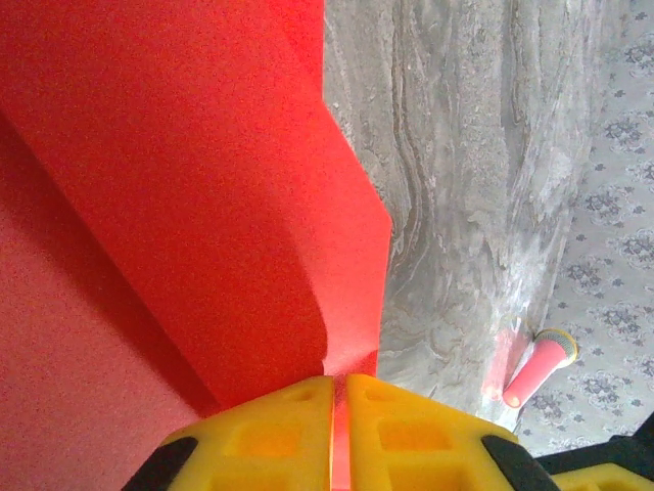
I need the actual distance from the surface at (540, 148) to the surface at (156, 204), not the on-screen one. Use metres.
~0.310 m
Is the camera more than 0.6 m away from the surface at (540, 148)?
no
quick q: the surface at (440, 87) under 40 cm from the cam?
yes
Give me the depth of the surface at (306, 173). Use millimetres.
~84 mm
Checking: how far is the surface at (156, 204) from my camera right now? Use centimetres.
~6.6 cm
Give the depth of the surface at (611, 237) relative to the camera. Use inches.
~23.9 in
